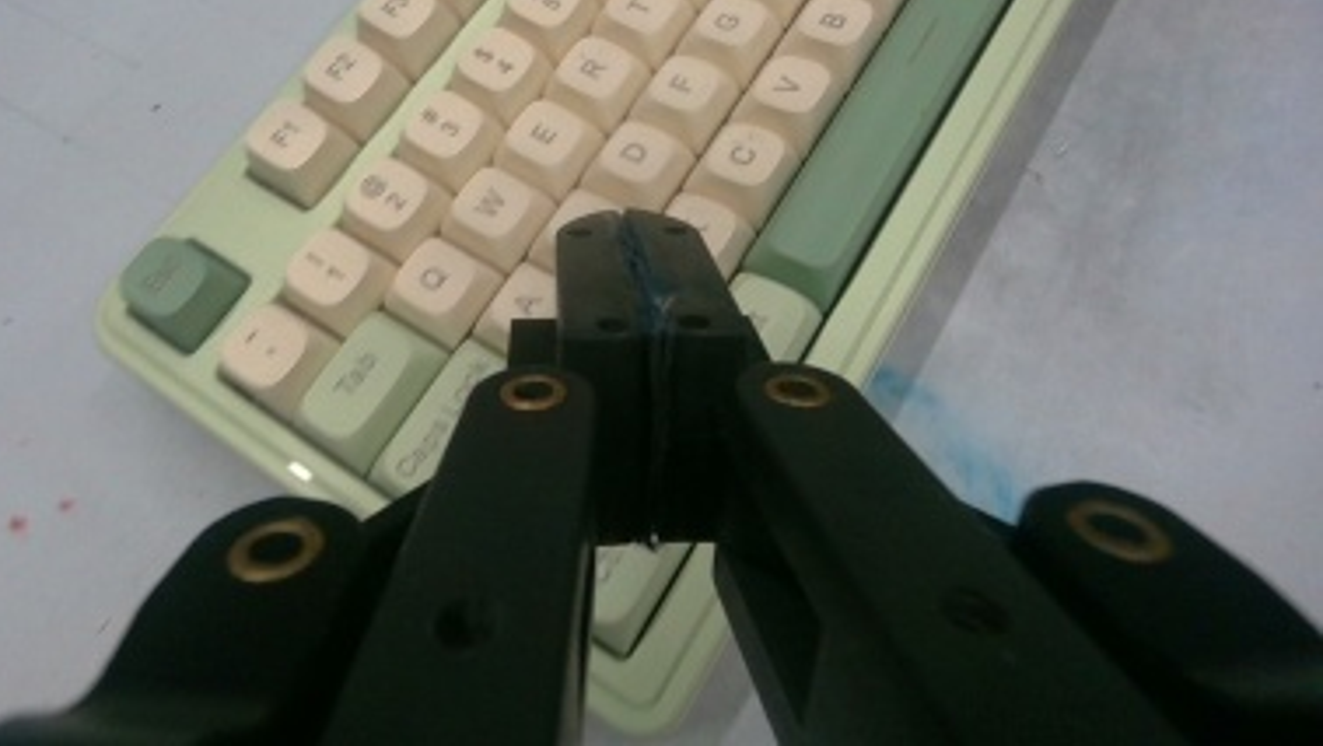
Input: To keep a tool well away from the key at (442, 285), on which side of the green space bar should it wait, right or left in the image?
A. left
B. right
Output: B. right
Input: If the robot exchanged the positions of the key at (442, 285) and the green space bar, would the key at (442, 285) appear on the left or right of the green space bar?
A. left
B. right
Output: B. right
